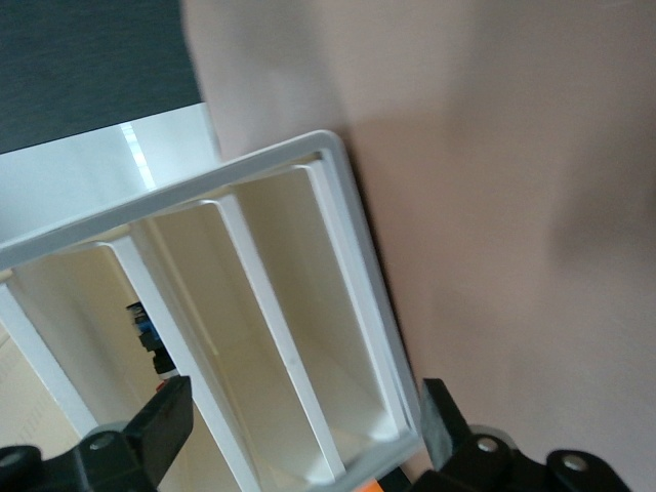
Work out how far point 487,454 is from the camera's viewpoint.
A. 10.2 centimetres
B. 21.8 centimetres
A
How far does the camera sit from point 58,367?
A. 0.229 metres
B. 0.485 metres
A
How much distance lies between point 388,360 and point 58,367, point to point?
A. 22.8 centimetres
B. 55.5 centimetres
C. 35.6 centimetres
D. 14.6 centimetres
A
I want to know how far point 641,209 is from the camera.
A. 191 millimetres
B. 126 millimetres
B
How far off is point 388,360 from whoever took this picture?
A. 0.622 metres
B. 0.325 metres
B
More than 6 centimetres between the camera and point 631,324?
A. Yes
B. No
A
